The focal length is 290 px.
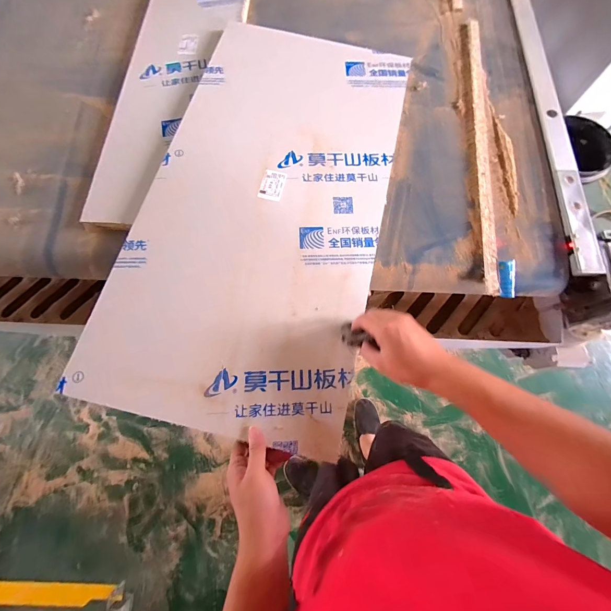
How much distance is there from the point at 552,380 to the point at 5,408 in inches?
96.43

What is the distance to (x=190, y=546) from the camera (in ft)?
3.999

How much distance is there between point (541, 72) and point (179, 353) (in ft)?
2.917

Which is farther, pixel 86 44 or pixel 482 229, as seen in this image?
pixel 86 44

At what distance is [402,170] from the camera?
1.792 feet

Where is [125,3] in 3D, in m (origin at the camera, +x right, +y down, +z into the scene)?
(-0.436, -0.733, 0.699)

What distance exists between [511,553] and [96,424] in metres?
1.556

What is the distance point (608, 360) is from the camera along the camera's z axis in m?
1.340

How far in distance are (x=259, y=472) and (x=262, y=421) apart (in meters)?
0.065

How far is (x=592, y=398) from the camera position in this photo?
1.281 metres

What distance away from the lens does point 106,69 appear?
0.652 metres

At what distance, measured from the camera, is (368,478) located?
543 millimetres

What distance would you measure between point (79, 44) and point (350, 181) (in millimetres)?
723

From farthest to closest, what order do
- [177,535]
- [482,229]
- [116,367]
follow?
[177,535]
[482,229]
[116,367]

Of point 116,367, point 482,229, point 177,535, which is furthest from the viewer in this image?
point 177,535

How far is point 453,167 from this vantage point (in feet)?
1.795

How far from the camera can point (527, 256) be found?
49.0 cm

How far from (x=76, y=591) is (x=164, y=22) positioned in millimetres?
1517

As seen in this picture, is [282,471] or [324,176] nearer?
[324,176]

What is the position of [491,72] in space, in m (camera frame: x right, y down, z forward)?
(0.404, -0.505, 0.611)

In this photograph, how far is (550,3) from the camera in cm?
147.2

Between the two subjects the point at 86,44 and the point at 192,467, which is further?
the point at 192,467

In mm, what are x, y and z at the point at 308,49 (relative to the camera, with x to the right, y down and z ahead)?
(6, -537, 599)
